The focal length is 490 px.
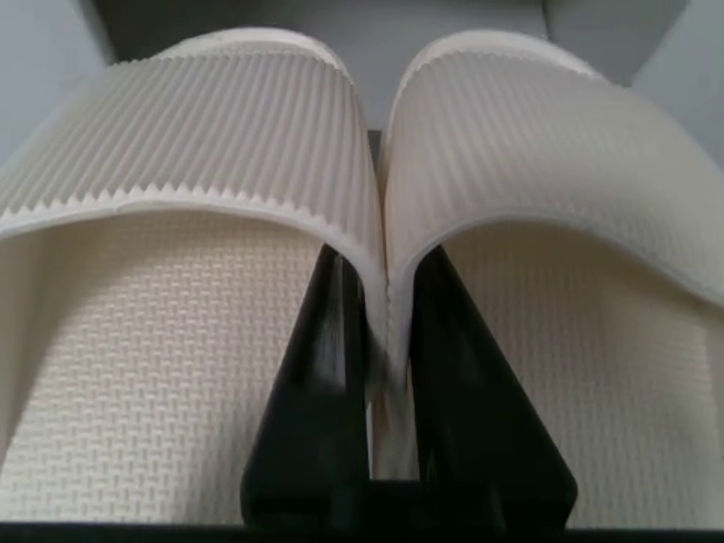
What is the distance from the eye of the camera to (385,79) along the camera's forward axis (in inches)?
14.36

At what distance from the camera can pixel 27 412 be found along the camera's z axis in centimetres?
11.3

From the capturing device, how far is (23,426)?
111 millimetres

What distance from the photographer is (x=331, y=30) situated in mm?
378

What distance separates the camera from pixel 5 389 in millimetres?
115

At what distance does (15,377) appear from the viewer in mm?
118
